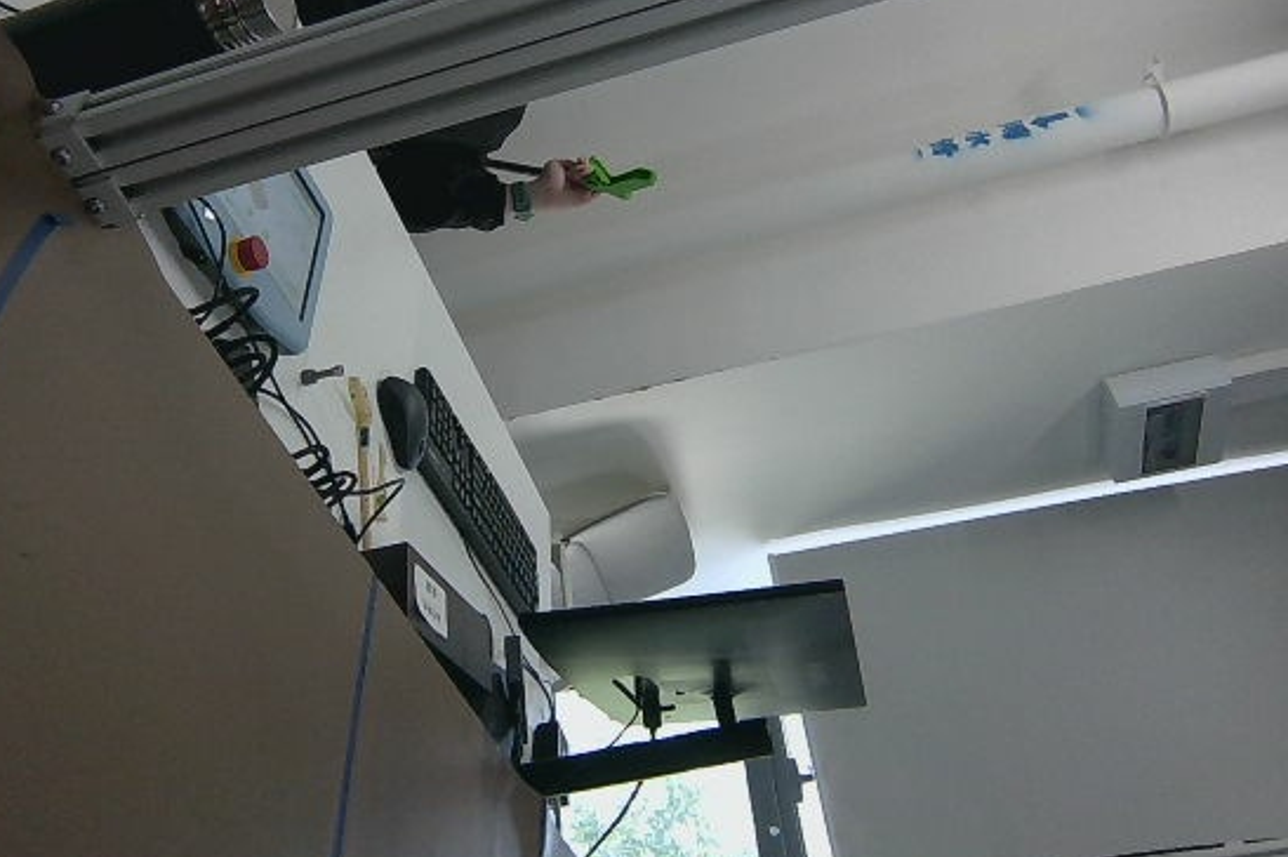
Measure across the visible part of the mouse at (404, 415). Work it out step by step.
True size ≈ 10.1 cm
Edges: (392, 378), (420, 461)
Apparent size = √((420 − 392)² + (461 − 378)²) = 88 px
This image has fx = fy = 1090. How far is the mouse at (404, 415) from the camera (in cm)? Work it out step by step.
Distance = focal length × true size ÷ apparent size = 1090 × 10.1 ÷ 88 = 125.1 cm
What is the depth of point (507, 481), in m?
1.667
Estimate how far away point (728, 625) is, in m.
1.066
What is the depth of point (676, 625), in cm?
107.3
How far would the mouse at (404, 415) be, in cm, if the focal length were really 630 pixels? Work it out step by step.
Distance = focal length × true size ÷ apparent size = 630 × 10.1 ÷ 88 = 72.3 cm
